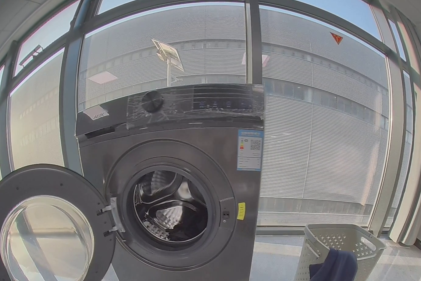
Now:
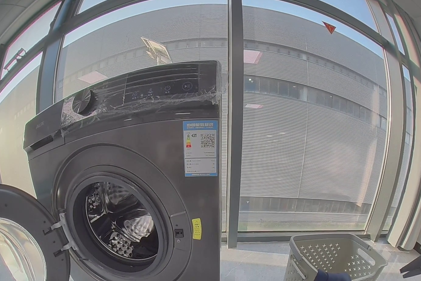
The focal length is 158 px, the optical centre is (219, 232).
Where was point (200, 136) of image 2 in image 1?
[250, 141]
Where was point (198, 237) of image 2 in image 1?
[241, 218]
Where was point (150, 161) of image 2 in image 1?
[210, 156]
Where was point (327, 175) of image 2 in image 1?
[333, 175]
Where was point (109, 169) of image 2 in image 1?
[171, 161]
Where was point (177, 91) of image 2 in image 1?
[236, 106]
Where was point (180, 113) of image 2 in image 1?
[236, 122]
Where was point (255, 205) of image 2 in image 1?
[268, 201]
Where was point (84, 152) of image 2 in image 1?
[148, 144]
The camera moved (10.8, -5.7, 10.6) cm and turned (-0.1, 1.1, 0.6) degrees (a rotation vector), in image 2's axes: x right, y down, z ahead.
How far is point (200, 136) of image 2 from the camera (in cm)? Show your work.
Same point in image 1: (250, 141)
Lens distortion: too large to triangulate
Estimated depth ≈ 27.6 cm
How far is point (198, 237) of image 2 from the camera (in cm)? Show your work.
Same point in image 1: (241, 218)
Lens distortion: small
Without the rotation = (241, 218) rotated by (0.1, -1.1, -0.6) degrees = (238, 218)
Parallax in x = 238 − 198 = 40 px
Pixels from centre = 238 − 219 = 19 px
Depth = (focal length × move right − pixels from centre × move ahead) / parallax = (158 × 10.8 − 19 × 10.6) / 40 = (1706.4 − 201.4) / 40 = 1505 / 40 = 37.6 cm
